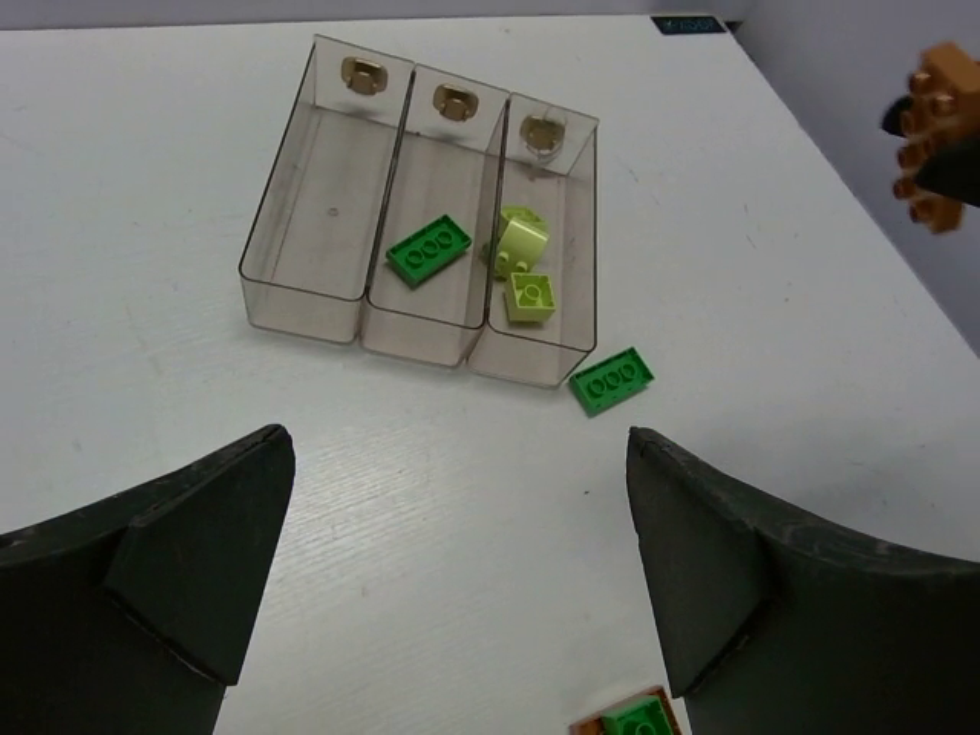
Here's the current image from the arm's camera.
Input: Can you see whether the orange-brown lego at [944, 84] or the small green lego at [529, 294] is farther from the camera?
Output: The small green lego.
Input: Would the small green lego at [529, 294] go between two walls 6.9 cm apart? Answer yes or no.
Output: Yes.
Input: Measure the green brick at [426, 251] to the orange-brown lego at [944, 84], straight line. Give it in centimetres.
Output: 32.7 cm.
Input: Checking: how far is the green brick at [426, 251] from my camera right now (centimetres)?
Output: 46.3 cm.
